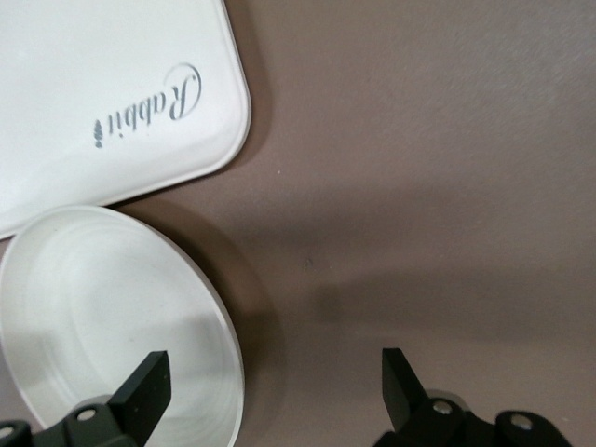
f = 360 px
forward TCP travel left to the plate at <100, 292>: 9.2 cm.
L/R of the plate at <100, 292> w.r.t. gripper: Left.
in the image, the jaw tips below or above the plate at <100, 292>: Below.
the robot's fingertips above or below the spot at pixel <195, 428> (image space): Above.
